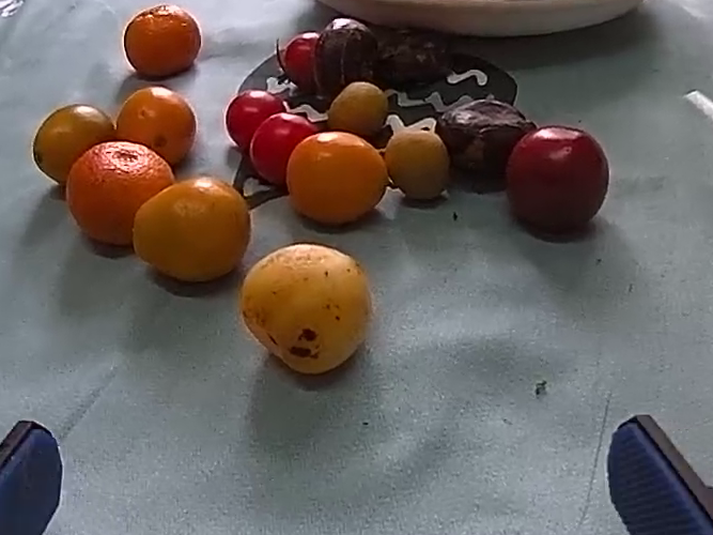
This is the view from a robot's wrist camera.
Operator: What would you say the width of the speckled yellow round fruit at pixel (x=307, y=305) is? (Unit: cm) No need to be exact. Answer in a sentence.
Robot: Width-wise, the speckled yellow round fruit at pixel (x=307, y=305) comes in at 4 cm.
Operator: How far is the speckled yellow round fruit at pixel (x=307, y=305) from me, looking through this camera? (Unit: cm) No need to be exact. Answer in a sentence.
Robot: Along the camera's viewing axis, the speckled yellow round fruit at pixel (x=307, y=305) is 18 cm out.
